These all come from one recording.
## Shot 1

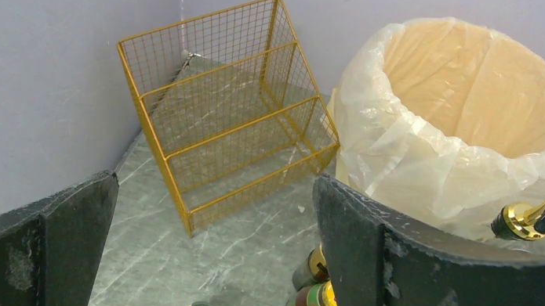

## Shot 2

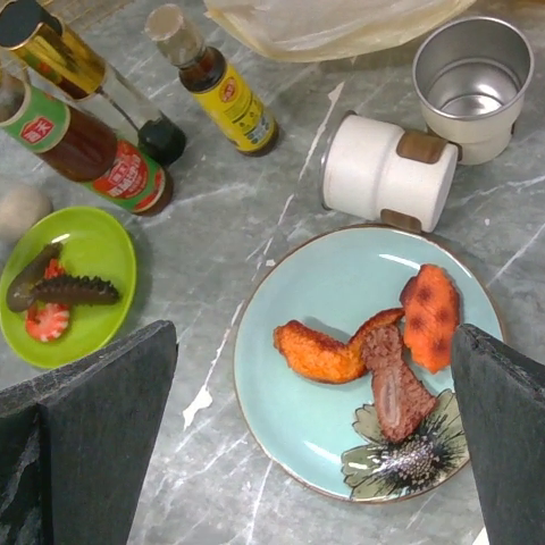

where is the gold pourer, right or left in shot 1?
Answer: right
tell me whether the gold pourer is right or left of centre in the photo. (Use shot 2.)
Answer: left
